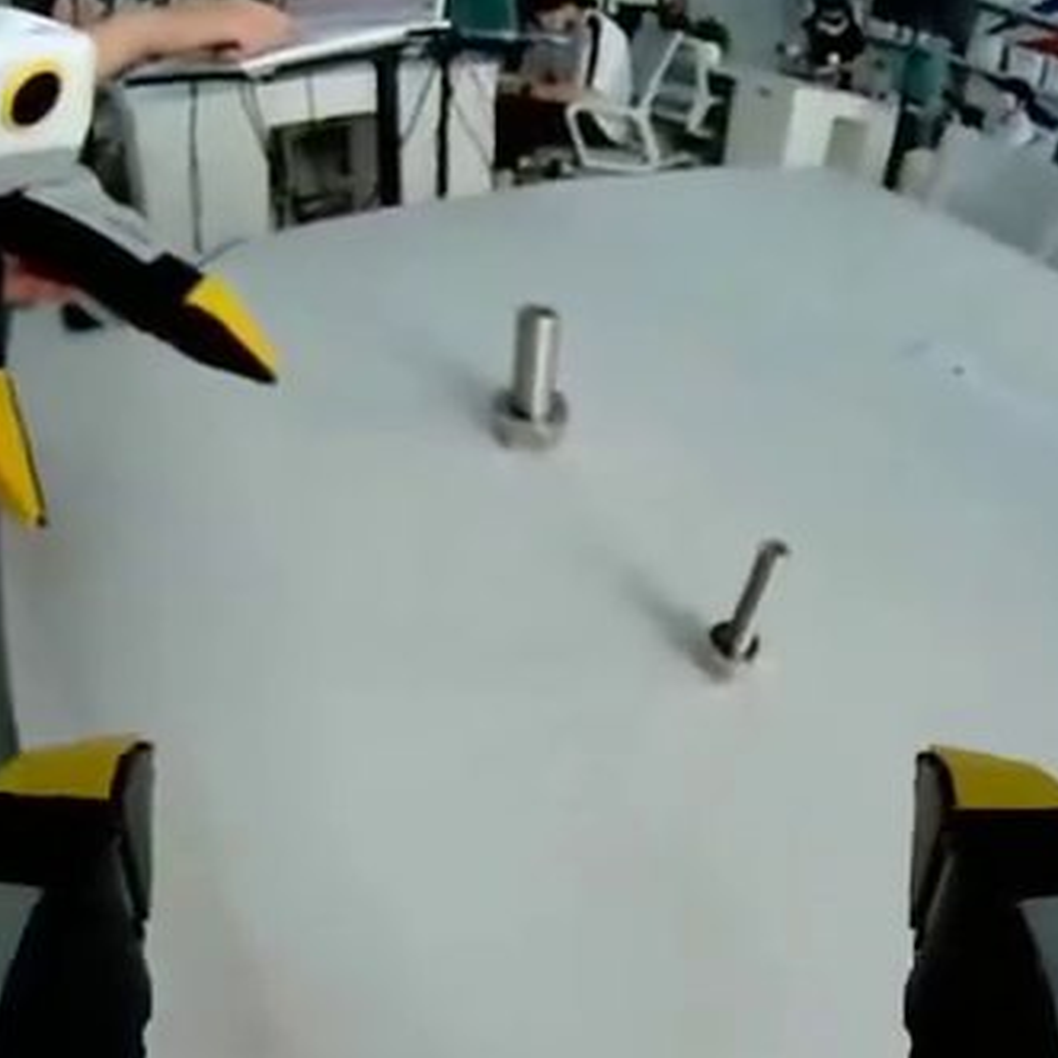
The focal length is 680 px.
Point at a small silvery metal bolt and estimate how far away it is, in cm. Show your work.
Pixel: (532, 413)
Edges: (522, 446), (556, 313)
Span in pixels = √((556 − 522)² + (446 − 313)²) = 137 px
Physical span ≈ 6.5 cm
Depth = focal length × physical span / span in pixels = 680 × 6.5 / 137 = 32.3 cm
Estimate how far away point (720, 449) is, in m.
0.333
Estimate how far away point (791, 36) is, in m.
3.263
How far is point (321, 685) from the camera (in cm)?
21.8
